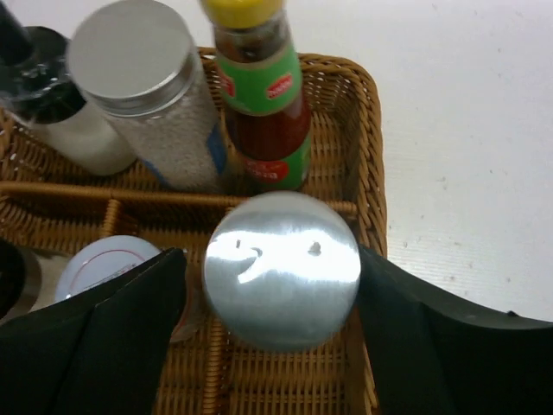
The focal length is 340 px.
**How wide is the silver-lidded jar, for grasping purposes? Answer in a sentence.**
The width of the silver-lidded jar is 53 mm.

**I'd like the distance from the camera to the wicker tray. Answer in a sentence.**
The camera sees the wicker tray at a depth of 240 mm.

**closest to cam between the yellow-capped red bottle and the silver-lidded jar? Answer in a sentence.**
Comparing how far the yellow-capped red bottle and the silver-lidded jar are from the camera, the nearer is the silver-lidded jar.

